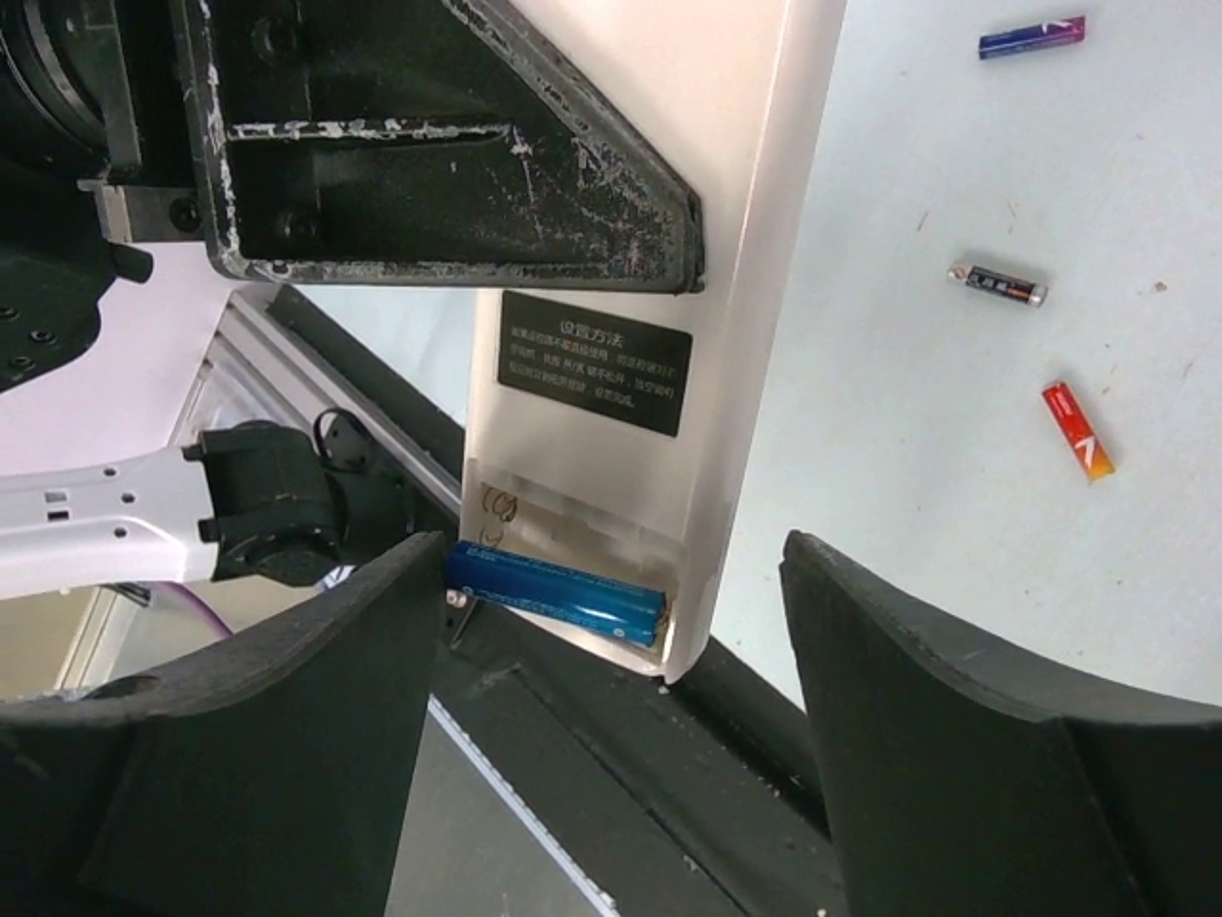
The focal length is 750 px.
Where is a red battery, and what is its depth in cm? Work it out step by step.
Pixel: (1062, 405)
Edge pixels: (1052, 387), (1103, 476)
Apparent size = √((1103 − 1052)² + (476 − 387)²) = 103 px
True size ≈ 4.3 cm
Depth = focal length × true size ÷ apparent size = 750 × 4.3 ÷ 103 = 31.3 cm
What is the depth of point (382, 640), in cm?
10.9
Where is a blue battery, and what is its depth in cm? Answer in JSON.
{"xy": [596, 602], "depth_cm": 13.7}
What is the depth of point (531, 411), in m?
0.14
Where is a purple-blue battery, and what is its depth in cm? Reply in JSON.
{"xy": [1058, 33], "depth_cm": 32.8}
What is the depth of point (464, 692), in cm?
48.9
